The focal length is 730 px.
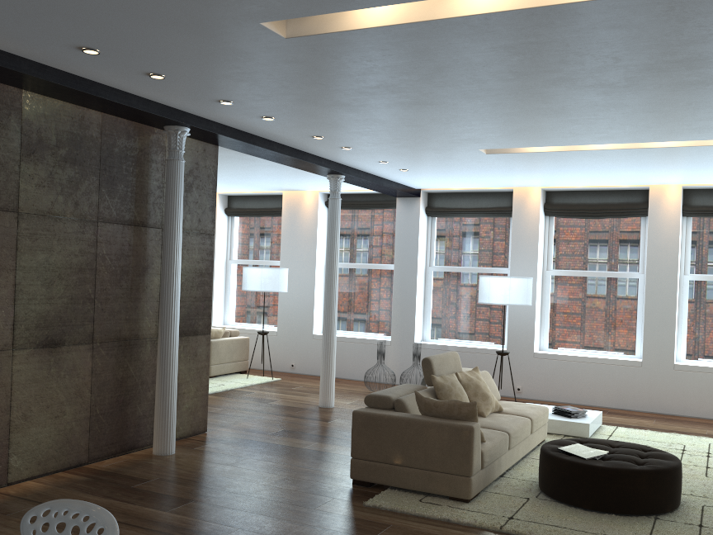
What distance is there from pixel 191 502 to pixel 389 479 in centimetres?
147

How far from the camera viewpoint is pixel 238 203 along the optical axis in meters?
13.1

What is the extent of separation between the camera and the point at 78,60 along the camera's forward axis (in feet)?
16.2

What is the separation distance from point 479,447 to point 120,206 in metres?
3.58

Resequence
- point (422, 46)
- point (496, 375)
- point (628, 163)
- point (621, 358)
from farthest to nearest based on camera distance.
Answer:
1. point (496, 375)
2. point (621, 358)
3. point (628, 163)
4. point (422, 46)

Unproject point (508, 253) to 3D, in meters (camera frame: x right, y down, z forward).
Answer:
(2.27, -0.20, 10.89)

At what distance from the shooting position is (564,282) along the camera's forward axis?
10.5 metres

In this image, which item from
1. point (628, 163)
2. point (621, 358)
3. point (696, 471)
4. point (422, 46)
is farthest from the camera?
point (621, 358)

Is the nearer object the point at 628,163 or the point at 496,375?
the point at 628,163

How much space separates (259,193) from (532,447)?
7.20 metres

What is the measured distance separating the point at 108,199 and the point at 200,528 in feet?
9.57

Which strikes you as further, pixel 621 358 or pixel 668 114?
pixel 621 358

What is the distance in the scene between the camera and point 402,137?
23.2 ft

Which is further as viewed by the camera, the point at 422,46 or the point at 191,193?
the point at 191,193

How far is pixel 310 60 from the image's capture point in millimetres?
4678

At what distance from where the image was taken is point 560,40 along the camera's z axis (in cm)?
407

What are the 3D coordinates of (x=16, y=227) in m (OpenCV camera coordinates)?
(-2.48, -0.29, 5.39)

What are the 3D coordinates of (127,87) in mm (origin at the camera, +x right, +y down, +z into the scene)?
(-1727, -1359, 5583)

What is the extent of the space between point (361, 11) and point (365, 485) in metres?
3.52

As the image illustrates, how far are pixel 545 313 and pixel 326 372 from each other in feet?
11.5

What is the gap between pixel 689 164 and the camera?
25.7ft

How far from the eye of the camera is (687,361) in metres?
9.69

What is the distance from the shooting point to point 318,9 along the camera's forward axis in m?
3.78
